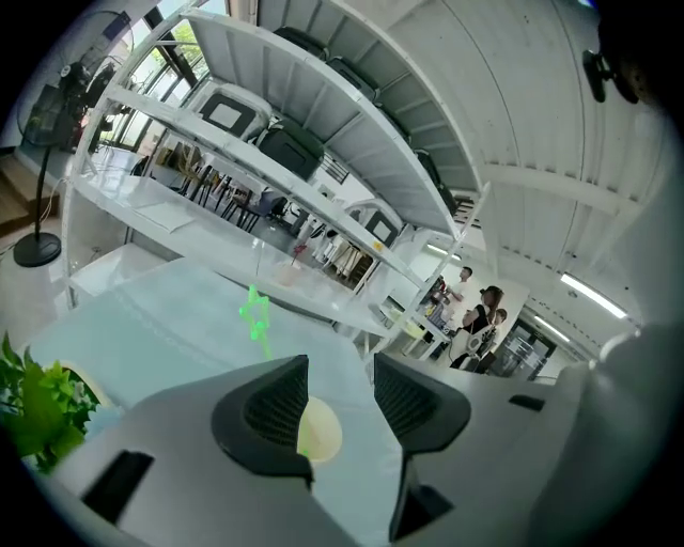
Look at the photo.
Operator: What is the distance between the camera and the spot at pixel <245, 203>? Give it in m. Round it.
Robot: 1.57 metres
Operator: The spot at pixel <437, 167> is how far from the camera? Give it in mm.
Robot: 1042 millimetres
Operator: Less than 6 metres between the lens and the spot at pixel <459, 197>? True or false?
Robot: true
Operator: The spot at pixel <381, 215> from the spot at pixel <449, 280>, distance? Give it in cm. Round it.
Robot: 438 centimetres
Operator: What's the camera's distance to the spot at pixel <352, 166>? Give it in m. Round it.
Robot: 1.04 metres
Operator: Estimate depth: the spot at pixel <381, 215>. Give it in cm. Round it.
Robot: 88 centimetres
